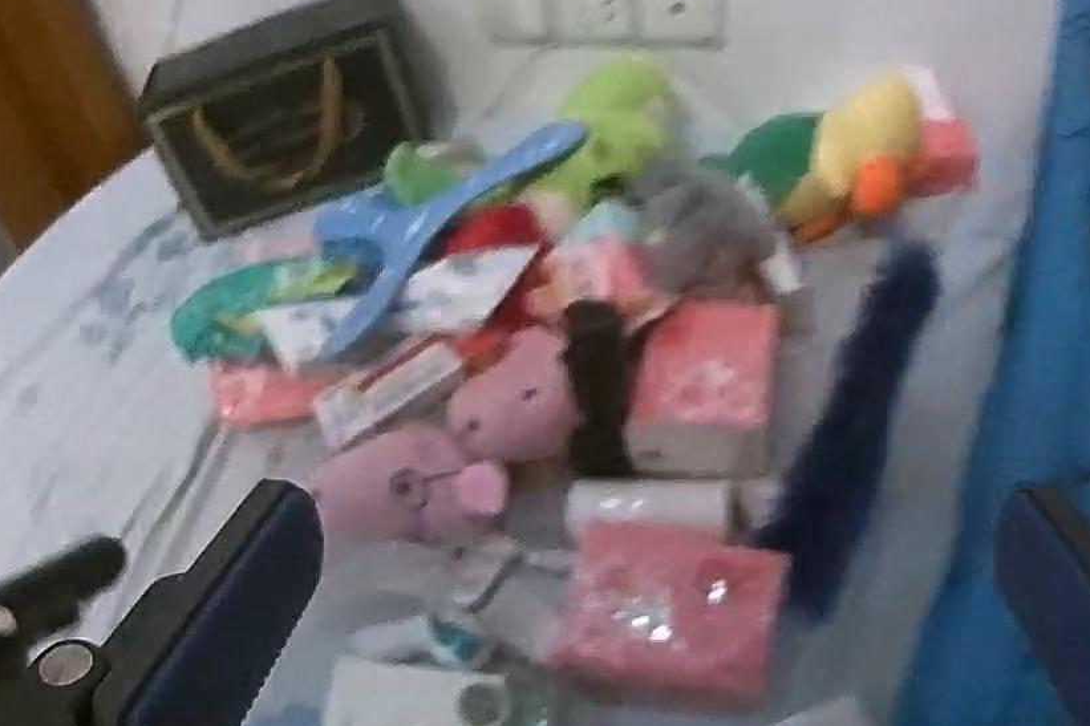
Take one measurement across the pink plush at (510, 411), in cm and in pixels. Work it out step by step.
Real size: about 6.8 cm
Edge pixels: (500, 360), (521, 463)
Size in pixels = sqrt((521 - 500)^2 + (463 - 360)^2) = 105 px
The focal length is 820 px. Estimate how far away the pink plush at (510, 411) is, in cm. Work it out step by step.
Distance from the camera = focal length * real size / size in pixels = 820 * 6.8 / 105 = 53.1 cm
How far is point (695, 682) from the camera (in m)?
0.394
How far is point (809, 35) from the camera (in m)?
0.744
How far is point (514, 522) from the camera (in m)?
0.526
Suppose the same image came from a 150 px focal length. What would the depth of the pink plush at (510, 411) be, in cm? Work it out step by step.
Distance from the camera = focal length * real size / size in pixels = 150 * 6.8 / 105 = 9.7 cm
